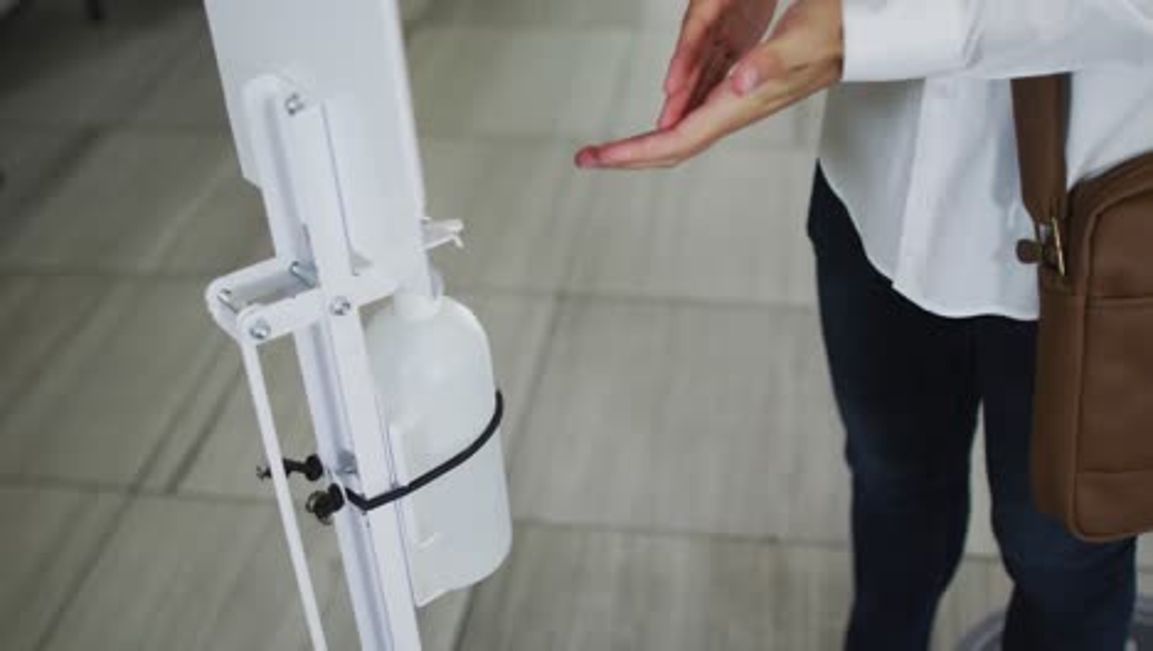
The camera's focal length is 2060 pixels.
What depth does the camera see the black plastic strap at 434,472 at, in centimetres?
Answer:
140.1 centimetres
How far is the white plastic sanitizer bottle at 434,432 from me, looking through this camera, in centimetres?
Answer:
141.0 centimetres
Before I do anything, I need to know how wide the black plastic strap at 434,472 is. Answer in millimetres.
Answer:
7 millimetres
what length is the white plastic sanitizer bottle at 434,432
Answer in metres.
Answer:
0.200 metres
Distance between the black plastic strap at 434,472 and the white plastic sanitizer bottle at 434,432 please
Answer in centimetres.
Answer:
2.8 centimetres
